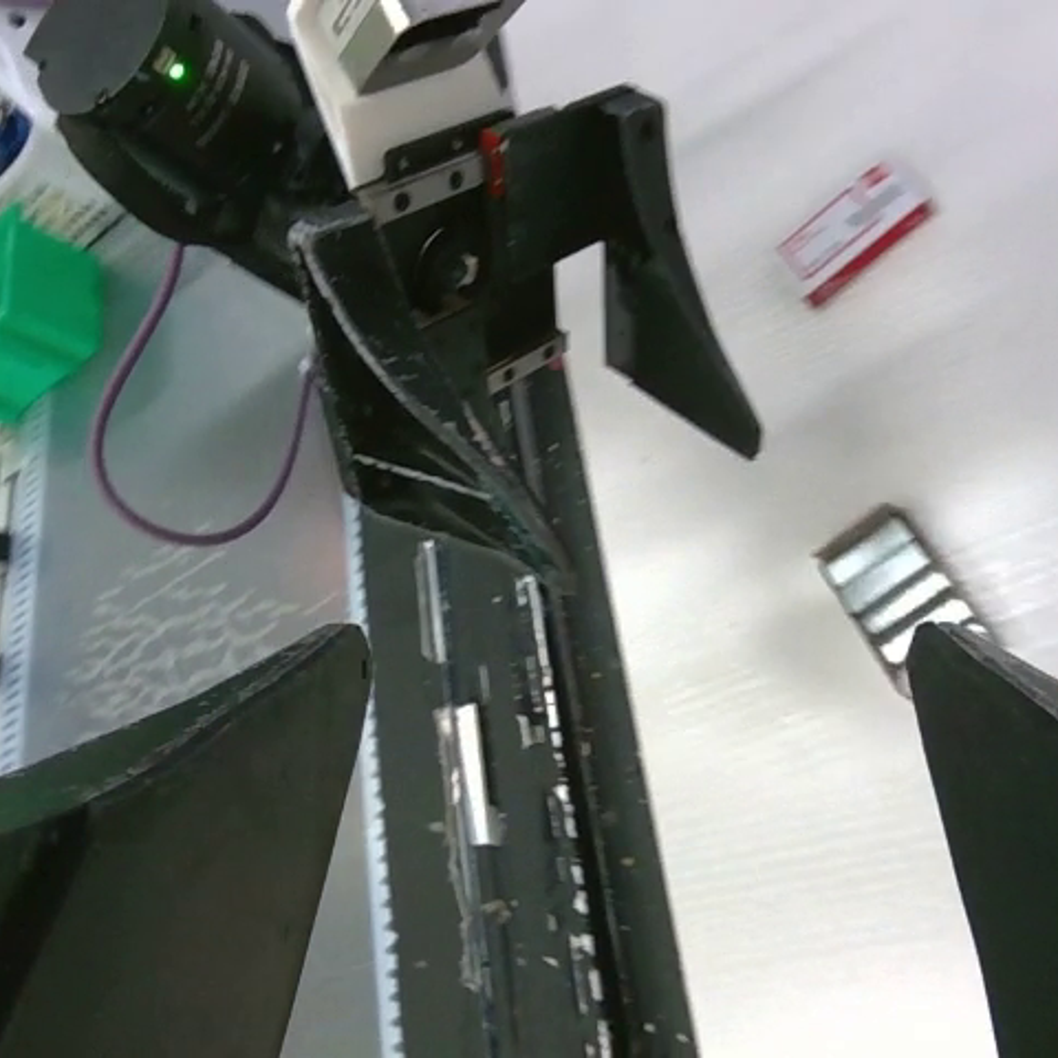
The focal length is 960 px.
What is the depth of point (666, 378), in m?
0.340
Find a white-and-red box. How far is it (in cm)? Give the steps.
Pixel: (880, 208)
Edge pixels: (796, 277), (917, 178)
Size in the image = √((917 - 796)² + (277 - 178)²) = 156 px
Actual size ≈ 6.8 cm
Depth = focal length × actual size / size in the image = 960 × 6.8 / 156 = 41.8 cm
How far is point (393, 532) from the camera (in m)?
0.546
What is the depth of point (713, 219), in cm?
49.3
